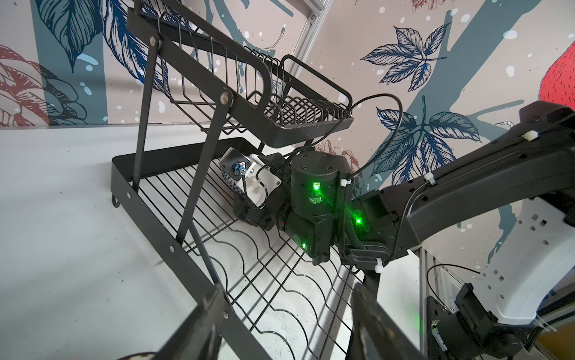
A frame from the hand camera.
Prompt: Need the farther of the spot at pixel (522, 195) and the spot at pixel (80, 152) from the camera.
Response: The spot at pixel (80, 152)

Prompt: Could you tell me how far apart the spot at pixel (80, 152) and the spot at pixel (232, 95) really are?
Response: 36.5 cm

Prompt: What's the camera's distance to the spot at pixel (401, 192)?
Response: 26.5 cm

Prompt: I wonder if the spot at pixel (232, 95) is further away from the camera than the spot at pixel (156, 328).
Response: No

